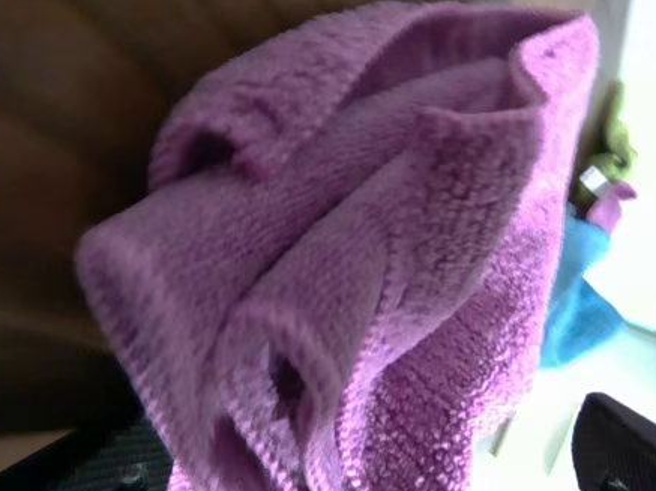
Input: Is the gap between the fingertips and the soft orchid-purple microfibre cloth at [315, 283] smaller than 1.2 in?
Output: No
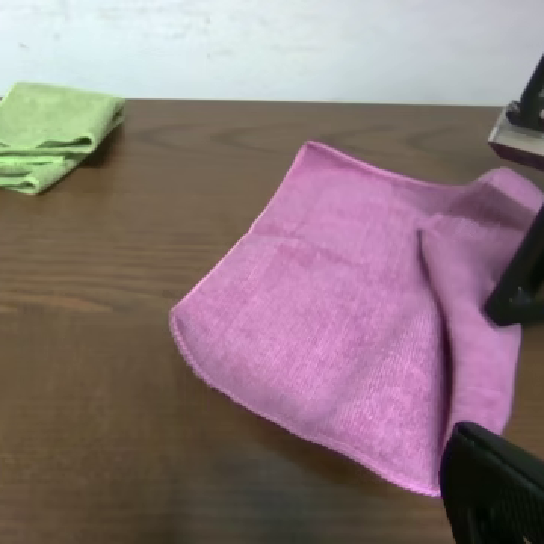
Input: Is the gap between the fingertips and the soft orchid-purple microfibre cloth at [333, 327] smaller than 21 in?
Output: Yes
